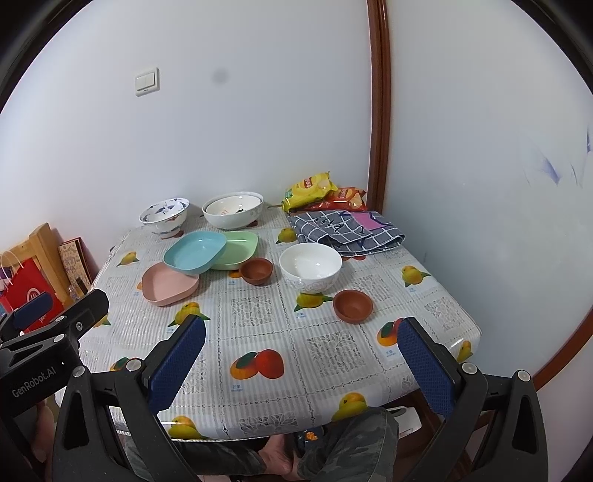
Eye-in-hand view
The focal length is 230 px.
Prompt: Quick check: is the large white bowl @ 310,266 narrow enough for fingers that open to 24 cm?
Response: yes

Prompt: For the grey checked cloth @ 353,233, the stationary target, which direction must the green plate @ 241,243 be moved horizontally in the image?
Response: right

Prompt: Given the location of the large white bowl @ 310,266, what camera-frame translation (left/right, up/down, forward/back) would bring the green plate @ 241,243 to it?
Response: right 17.7 cm; down 5.5 cm; back 11.4 cm

